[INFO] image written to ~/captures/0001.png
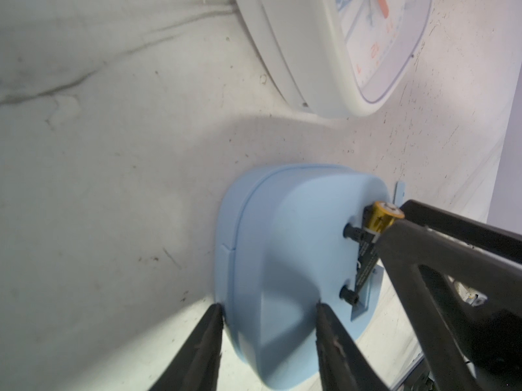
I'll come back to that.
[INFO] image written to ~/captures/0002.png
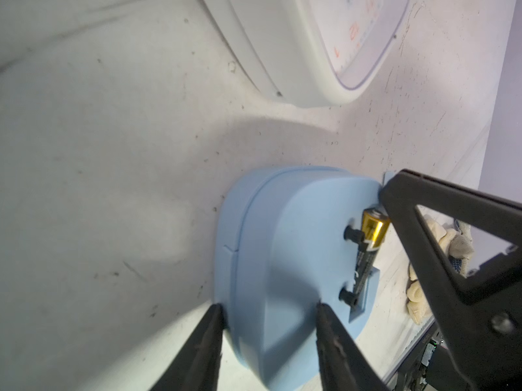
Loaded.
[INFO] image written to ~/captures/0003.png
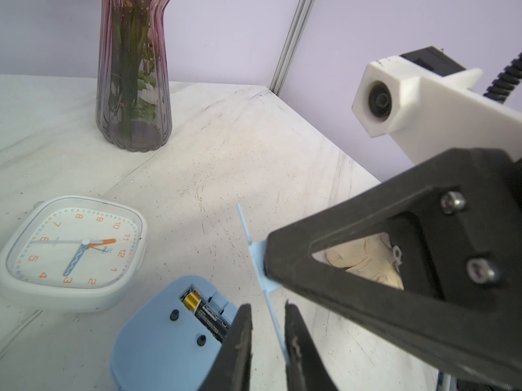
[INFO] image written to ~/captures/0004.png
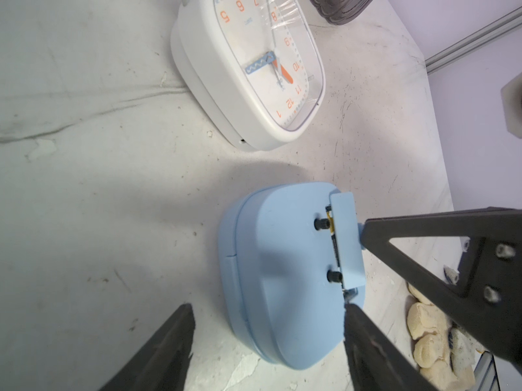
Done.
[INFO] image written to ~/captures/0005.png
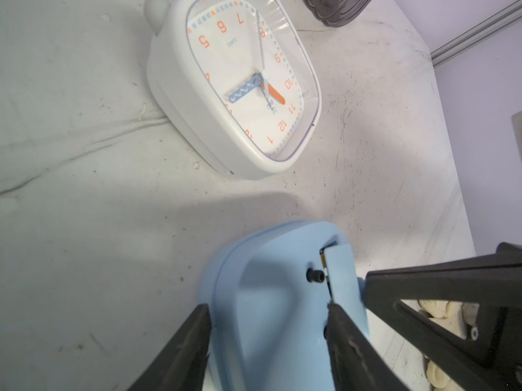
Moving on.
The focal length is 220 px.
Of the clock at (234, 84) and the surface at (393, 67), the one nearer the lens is the clock at (234, 84).
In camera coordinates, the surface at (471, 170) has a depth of 21 inches.
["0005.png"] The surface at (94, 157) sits 4 inches from the camera.
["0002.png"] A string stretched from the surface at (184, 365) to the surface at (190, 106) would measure 3 inches.
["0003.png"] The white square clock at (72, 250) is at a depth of 8 inches.
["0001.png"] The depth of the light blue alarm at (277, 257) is 3 inches.
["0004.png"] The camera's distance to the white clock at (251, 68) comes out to 5 inches.
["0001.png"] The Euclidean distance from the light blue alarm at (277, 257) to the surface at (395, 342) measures 12 inches.
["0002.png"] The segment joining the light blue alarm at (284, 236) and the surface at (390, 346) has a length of 13 inches.
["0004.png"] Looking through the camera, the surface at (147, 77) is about 5 inches away.
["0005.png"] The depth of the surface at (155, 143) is 5 inches.
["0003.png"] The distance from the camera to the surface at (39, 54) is 15 inches.
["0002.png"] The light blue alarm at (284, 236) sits 3 inches from the camera.
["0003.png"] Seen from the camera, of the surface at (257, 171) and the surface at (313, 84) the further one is the surface at (313, 84).
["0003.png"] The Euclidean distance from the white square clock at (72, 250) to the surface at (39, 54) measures 15 inches.
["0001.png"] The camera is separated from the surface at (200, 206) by 4 inches.
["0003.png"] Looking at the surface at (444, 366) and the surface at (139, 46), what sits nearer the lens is the surface at (444, 366).
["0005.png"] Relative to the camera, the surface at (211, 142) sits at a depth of 4 inches.
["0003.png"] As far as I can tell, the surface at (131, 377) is 6 inches from the camera.
